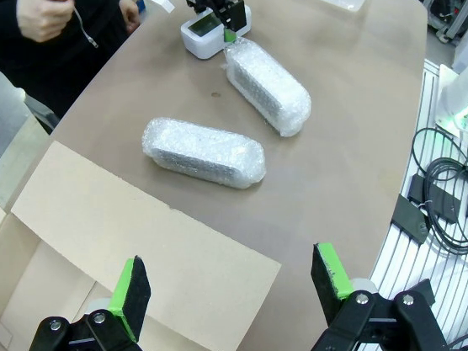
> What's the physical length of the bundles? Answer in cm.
Roughly 17.7 centimeters.
